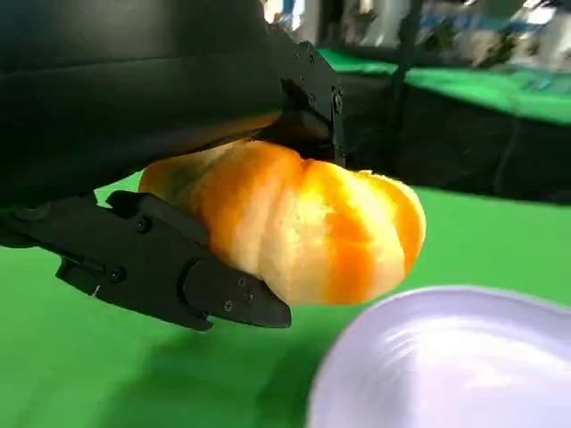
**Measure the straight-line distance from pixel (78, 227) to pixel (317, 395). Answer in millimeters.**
111 mm

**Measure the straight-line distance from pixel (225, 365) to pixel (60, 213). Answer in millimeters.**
147 mm

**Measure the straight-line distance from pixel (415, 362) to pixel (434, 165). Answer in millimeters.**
640 mm

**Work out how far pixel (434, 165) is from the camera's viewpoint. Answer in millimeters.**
749 mm

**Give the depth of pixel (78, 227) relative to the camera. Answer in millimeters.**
72 mm

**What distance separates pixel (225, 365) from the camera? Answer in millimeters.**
190 mm

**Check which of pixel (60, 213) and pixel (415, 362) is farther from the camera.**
Pixel (415, 362)

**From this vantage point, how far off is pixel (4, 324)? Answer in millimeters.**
206 mm

